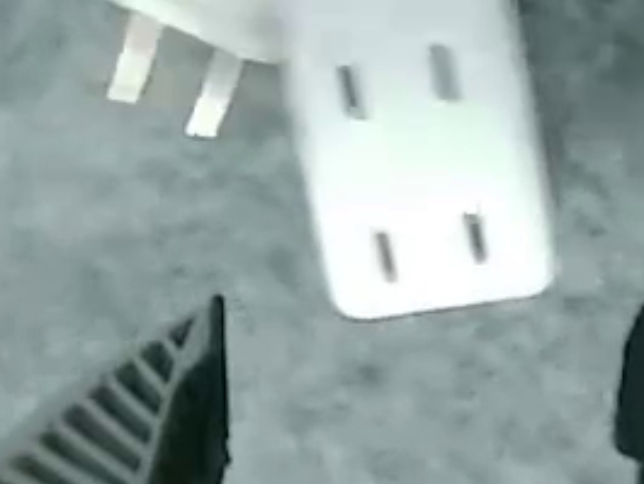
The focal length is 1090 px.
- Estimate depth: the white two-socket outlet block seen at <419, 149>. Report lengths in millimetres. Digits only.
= 151
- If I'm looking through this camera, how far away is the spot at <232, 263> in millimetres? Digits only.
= 180
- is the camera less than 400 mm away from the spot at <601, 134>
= yes
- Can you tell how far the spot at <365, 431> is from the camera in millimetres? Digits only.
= 187
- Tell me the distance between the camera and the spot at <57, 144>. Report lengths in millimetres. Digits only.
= 179
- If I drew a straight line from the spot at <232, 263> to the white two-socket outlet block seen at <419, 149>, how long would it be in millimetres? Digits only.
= 44
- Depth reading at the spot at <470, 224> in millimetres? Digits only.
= 153
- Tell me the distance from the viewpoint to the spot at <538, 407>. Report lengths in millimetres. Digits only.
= 178
